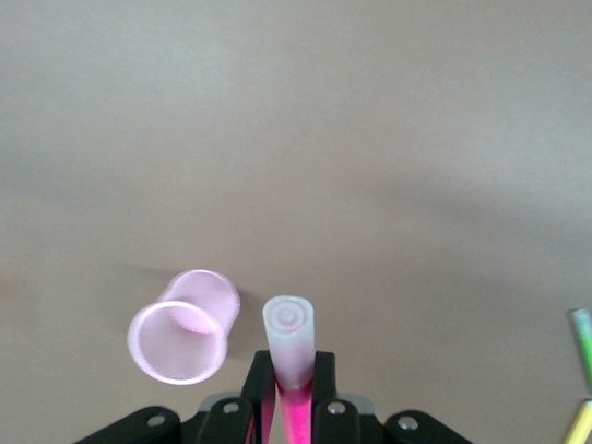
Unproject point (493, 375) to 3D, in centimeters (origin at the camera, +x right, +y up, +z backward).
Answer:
(24.8, -19.4, -51.2)

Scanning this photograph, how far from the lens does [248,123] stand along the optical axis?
45.6 centimetres

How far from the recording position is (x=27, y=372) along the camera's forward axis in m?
0.54

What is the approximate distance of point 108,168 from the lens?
474 mm

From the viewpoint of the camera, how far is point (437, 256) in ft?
1.57

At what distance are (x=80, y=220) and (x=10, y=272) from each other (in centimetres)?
11.0

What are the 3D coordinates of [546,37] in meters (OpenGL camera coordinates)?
(0.257, 0.189, -0.422)

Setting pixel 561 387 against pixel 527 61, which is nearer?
pixel 527 61

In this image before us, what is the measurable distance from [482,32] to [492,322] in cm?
32.6

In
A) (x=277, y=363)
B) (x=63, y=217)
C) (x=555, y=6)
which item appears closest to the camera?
(x=277, y=363)

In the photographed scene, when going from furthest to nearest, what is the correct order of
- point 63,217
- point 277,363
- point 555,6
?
point 63,217 → point 555,6 → point 277,363

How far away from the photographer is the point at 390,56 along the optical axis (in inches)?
17.08

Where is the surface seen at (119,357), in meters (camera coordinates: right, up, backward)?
(-0.217, -0.167, -0.528)

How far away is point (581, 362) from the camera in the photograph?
50.3cm

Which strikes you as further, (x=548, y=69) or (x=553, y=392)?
(x=553, y=392)

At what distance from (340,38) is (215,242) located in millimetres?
256

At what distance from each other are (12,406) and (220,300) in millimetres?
325

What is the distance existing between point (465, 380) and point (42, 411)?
0.54m

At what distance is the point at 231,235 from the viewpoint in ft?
1.59

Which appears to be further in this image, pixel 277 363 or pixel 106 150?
pixel 106 150

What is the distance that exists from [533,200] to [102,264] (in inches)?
19.61

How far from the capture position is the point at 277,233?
48.2 centimetres

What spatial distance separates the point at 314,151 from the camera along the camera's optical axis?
0.46m
